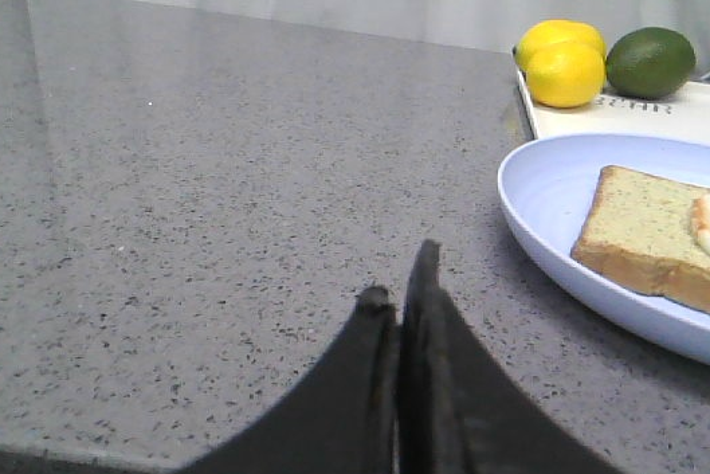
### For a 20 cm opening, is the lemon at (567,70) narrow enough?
yes

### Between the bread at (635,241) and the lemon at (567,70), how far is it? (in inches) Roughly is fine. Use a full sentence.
The actual distance between the lemon at (567,70) and the bread at (635,241) is close to 11 in.

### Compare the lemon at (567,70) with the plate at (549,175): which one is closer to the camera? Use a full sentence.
Weighing the lemon at (567,70) against the plate at (549,175) for camera distance, the nearer is the plate.

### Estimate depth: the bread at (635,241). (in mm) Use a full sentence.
The distance from the camera to the bread at (635,241) is 300 mm.

